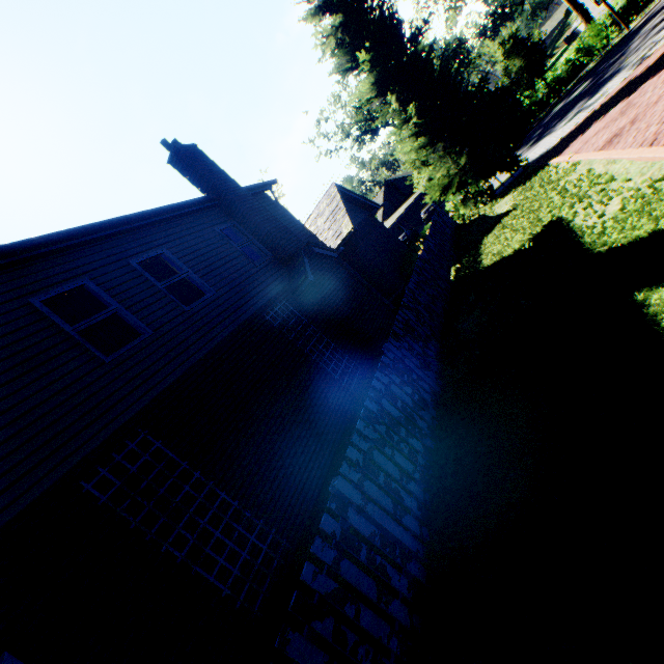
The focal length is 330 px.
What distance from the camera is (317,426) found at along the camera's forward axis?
7.51m

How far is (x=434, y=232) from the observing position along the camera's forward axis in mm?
12266

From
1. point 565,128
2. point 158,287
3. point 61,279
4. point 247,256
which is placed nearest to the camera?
point 61,279

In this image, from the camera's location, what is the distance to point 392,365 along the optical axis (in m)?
5.11

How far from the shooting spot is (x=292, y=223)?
12.6m

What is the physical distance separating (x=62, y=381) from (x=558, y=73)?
39.4 m

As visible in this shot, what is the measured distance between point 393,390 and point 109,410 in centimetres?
442

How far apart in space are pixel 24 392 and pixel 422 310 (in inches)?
272

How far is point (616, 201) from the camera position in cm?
567

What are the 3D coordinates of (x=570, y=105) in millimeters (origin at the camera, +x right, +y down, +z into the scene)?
(15599, -14851, 21750)

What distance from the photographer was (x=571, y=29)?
191ft

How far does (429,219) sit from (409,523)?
3775cm

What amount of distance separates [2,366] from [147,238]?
13.5 ft

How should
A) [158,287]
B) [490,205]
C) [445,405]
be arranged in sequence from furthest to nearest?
1. [490,205]
2. [158,287]
3. [445,405]

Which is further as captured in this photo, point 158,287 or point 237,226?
point 237,226

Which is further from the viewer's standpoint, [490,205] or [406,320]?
[490,205]

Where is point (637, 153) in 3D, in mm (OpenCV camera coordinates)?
(5766, -3378, 6266)

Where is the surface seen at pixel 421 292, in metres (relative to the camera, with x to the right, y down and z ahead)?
(2.11, -0.94, 7.79)

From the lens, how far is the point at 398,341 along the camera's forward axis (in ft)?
18.8

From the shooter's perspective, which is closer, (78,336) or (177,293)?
(78,336)

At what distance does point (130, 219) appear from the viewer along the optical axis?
7.29 m

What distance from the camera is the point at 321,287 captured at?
32.6 feet

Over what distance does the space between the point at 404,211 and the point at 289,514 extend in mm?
41800
